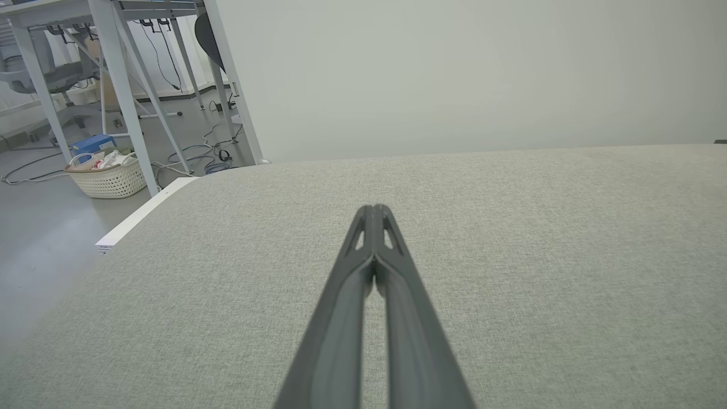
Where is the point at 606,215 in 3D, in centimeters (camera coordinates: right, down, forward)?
(26.7, 2.3, 29.9)

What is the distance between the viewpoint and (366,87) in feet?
2.170

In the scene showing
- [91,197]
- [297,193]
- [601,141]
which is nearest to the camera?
[297,193]

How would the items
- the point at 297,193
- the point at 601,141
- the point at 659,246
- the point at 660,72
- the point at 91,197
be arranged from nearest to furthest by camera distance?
the point at 659,246 < the point at 297,193 < the point at 660,72 < the point at 601,141 < the point at 91,197

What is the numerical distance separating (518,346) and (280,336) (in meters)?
0.183

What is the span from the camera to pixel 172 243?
0.334 metres

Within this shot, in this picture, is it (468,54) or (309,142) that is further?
(309,142)

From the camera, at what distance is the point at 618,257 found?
0.823 feet

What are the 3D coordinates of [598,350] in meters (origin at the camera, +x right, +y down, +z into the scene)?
(0.168, 0.112, 0.191)

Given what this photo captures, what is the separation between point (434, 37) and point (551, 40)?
0.238 metres

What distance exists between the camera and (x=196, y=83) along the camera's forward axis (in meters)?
2.479

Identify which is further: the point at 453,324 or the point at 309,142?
the point at 309,142

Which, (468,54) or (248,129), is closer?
(468,54)

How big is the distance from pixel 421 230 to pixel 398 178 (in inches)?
4.69

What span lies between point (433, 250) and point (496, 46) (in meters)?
0.516

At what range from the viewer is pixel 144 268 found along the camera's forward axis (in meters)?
0.302

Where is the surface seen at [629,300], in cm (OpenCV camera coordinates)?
(21.6, 8.6, 21.6)

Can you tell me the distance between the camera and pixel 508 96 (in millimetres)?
631

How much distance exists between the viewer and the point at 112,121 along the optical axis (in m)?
2.151

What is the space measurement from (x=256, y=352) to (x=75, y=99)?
315.6 cm

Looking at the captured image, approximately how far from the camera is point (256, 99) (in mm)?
713

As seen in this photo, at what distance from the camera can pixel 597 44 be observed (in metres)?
0.547

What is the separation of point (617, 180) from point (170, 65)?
3.155 meters
